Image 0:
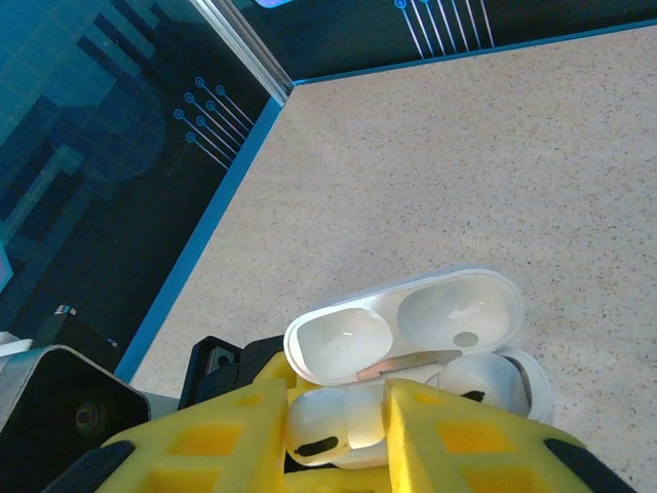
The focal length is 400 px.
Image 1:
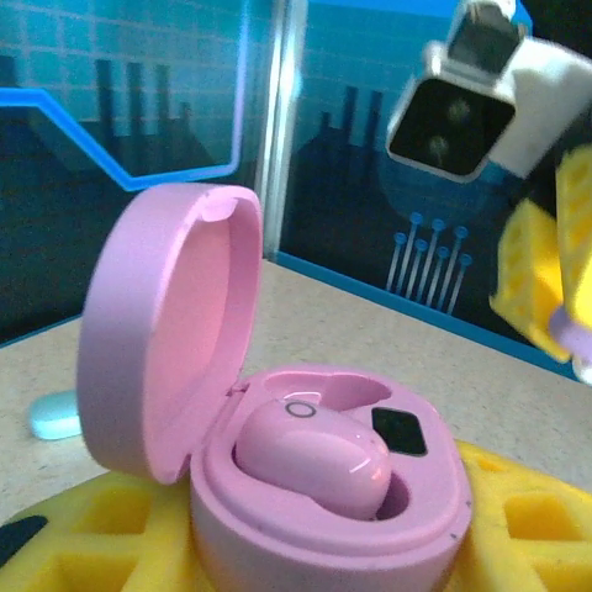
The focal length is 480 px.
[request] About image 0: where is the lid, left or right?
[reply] Right
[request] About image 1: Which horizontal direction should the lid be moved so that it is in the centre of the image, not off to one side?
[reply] Right
